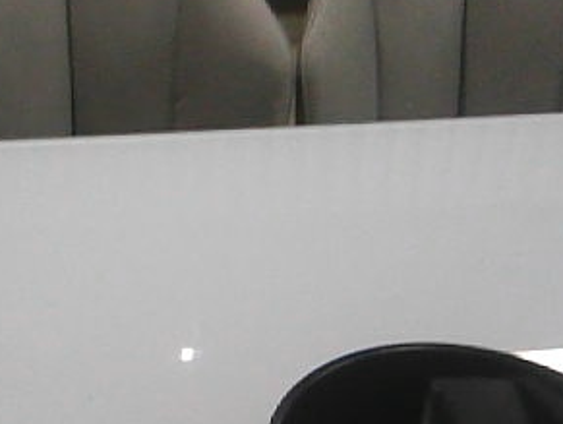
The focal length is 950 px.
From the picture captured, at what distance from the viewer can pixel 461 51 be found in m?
1.24

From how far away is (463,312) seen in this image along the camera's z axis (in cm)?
65.6

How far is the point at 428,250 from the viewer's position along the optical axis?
0.73 meters

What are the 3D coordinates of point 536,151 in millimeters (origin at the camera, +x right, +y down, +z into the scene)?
(231, -55, 895)

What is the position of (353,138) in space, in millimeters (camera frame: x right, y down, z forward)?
(67, -69, 901)

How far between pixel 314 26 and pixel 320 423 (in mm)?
729

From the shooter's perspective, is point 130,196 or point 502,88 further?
point 502,88

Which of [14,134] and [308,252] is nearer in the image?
[308,252]

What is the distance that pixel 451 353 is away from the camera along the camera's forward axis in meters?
0.46

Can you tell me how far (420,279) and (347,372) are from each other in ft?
0.82

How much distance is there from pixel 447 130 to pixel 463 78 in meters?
0.34

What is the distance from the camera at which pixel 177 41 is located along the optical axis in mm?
1113

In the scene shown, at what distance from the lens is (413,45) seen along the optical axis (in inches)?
47.53

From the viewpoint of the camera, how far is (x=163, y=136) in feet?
2.90

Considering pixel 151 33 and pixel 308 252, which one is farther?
pixel 151 33

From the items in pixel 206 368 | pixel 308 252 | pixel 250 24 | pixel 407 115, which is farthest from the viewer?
pixel 407 115

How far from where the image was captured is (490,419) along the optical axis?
4.08 inches

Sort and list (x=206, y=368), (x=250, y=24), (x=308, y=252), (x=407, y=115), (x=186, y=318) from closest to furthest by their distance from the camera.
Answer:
1. (x=206, y=368)
2. (x=186, y=318)
3. (x=308, y=252)
4. (x=250, y=24)
5. (x=407, y=115)

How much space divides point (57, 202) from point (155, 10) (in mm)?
419

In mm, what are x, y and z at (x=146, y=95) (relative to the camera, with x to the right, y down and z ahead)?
(-163, -141, 1136)

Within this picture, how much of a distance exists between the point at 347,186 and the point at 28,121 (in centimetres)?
47.6

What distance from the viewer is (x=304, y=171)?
2.737ft

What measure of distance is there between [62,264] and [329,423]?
293 mm
